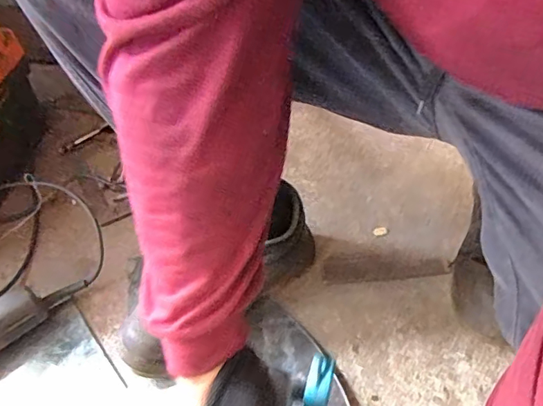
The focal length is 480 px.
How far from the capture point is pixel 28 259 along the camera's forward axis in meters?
0.712

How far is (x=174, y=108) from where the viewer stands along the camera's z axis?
0.915 feet

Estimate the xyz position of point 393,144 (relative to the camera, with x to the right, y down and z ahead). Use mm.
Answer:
(203, -92, 855)

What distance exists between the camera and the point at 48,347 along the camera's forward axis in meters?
0.607

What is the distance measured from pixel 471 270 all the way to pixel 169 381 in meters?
0.411

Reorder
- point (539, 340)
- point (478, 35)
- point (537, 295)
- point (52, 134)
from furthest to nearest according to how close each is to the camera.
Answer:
point (52, 134), point (537, 295), point (478, 35), point (539, 340)

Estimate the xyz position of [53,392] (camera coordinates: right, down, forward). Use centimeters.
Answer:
(-28.1, 24.5, 56.9)

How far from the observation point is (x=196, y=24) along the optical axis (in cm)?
26.1

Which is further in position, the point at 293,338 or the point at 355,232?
the point at 355,232

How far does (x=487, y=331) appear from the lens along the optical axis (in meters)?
0.595

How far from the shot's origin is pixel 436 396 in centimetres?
56.8

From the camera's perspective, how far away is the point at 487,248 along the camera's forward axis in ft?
1.285

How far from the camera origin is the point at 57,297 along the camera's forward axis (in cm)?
65.0

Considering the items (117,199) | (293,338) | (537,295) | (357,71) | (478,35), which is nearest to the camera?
(478,35)

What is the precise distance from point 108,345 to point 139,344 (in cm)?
9.3

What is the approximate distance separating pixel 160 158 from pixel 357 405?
42.2 cm

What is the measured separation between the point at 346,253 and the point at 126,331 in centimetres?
33.3

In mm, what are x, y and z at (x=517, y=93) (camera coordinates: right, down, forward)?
(156, -67, 332)

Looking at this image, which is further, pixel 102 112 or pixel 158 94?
pixel 102 112

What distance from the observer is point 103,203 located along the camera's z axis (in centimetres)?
76.4

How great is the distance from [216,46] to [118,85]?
6.8 centimetres

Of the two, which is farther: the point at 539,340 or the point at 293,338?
the point at 293,338

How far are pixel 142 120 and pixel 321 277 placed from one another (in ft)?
1.472
